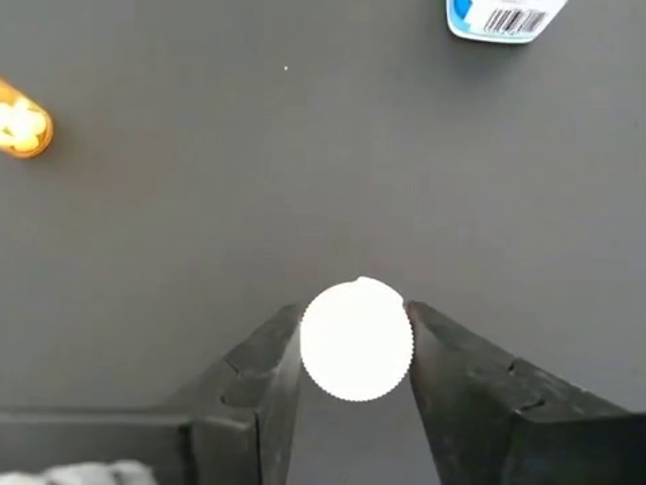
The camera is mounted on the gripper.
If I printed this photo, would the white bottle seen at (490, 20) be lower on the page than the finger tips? No
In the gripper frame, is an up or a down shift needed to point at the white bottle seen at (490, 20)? Up
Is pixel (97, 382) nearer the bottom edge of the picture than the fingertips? Yes
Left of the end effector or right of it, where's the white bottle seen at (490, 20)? Right
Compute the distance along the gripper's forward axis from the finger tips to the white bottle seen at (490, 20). Approx. 75 mm
